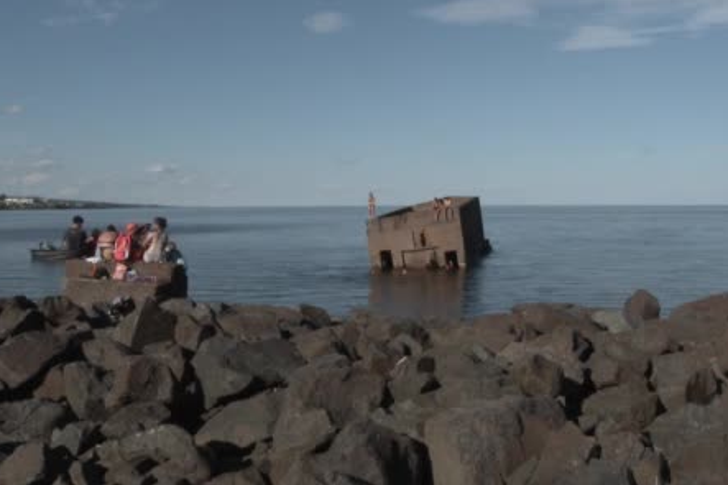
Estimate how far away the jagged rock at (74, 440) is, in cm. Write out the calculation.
Opposite edges: (50, 438), (97, 438)
True size ≈ 33.0 cm
Apparent size = 97 - 50 = 47 px
Focal length ≈ 900 px
Distance = focal length * true size / apparent size = 900 * 33.0 / 47 = 631.9 cm
